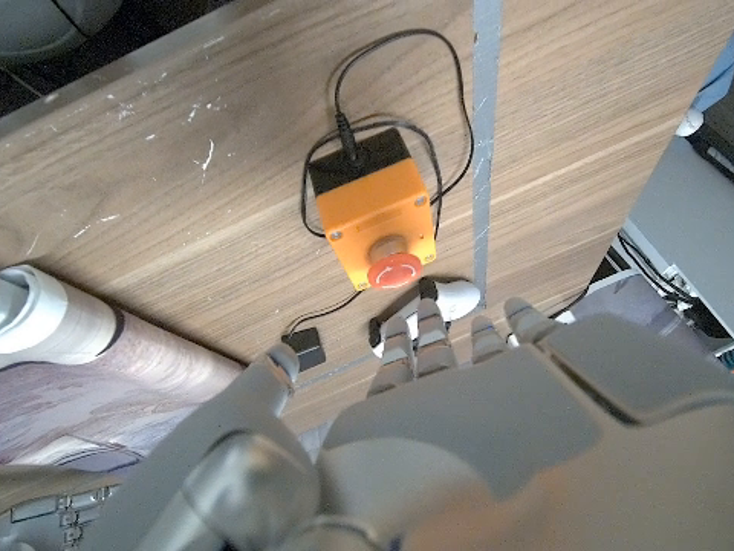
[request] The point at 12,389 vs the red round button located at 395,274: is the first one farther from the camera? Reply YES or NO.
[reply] YES
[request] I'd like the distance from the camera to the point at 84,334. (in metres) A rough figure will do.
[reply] I'd say 0.26 m.
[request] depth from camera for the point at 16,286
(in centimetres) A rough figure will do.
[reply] About 25 cm.
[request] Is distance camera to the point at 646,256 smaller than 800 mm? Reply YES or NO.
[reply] NO
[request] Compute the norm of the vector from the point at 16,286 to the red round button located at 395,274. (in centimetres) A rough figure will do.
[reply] Around 26 cm, point to point.
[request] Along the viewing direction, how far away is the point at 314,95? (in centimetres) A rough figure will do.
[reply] It's about 22 cm away.
